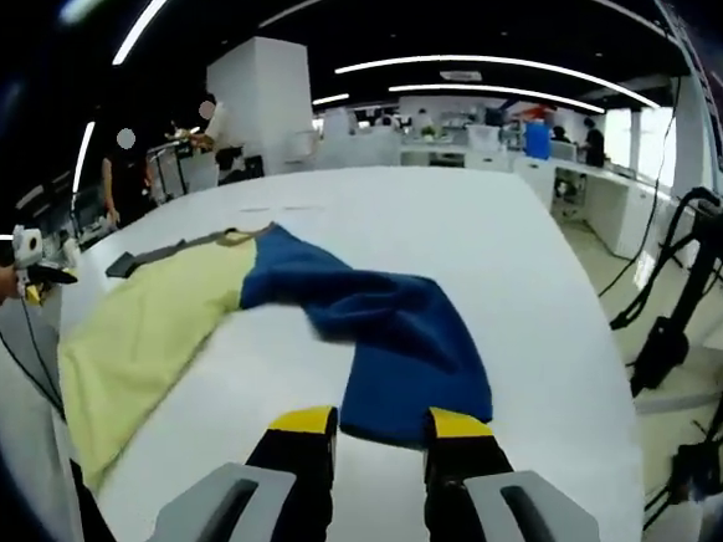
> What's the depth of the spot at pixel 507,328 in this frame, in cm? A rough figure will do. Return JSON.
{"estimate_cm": 17}
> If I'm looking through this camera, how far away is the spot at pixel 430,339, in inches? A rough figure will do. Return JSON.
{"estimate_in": 6}
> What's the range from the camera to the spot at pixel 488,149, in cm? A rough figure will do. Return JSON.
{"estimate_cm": 183}
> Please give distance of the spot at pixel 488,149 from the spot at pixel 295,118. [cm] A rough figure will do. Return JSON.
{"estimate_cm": 258}
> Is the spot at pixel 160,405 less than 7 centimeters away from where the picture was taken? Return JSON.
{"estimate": false}
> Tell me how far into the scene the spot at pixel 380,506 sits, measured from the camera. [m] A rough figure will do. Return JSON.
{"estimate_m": 0.08}
